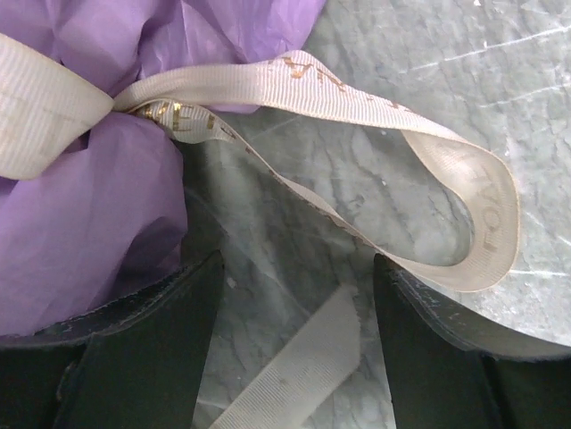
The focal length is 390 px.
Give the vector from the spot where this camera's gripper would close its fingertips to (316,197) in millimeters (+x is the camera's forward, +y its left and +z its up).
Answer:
(6, -8, 25)

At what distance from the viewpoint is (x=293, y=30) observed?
14.4cm

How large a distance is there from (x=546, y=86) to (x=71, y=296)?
0.185m

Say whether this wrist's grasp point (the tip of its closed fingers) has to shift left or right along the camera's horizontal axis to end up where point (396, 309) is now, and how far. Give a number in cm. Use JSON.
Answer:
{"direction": "right", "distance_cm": 2.7}

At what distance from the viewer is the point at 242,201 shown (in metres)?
0.159

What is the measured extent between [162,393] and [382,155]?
0.372 ft

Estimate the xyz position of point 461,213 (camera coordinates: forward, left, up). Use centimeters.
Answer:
(15.0, -7.1, 0.1)

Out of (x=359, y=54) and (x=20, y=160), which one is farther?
(x=359, y=54)

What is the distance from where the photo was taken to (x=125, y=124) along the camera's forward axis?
0.119 m

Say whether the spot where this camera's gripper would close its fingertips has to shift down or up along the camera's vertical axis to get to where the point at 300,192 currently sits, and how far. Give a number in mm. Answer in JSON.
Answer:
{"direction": "up", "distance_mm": 27}

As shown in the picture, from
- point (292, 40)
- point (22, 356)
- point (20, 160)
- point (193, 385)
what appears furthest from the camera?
point (292, 40)

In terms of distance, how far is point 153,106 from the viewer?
0.130 m

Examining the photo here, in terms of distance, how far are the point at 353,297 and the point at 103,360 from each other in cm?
10.3

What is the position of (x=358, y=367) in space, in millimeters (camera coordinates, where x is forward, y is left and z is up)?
(151, -29, -61)

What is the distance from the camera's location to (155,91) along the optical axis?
12.3 centimetres

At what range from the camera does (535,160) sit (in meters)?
0.148

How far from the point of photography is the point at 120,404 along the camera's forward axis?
0.075 m

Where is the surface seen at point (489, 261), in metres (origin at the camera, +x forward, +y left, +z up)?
(0.145, -0.080, -0.018)

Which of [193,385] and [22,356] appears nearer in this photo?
[22,356]

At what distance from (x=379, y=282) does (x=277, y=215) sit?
0.049 m

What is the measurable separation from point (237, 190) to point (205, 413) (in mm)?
90

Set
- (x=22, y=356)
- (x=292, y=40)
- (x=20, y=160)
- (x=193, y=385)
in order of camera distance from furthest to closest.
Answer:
(x=292, y=40), (x=193, y=385), (x=20, y=160), (x=22, y=356)

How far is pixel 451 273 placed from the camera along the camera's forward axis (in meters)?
0.148

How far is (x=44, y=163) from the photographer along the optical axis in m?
0.102

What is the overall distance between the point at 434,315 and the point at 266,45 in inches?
4.23

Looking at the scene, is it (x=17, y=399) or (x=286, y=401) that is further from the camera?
(x=286, y=401)

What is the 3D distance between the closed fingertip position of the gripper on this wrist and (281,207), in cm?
2.3
